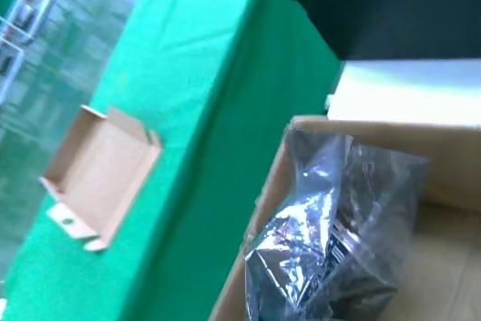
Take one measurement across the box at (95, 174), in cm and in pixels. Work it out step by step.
Real span ≈ 29.4 cm
Edges: (64, 230), (129, 116)
Span in the image = √((129 − 64)² + (230 − 116)²) = 131 px
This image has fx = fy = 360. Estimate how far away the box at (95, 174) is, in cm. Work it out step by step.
Distance = focal length × real span ÷ span in the image = 360 × 29.4 ÷ 131 = 80.8 cm
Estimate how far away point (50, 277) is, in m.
0.874
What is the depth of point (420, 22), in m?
0.368
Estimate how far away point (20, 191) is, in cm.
396.2
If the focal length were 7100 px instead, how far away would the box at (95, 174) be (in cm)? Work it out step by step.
Distance = focal length × real span ÷ span in the image = 7100 × 29.4 ÷ 131 = 1593.4 cm
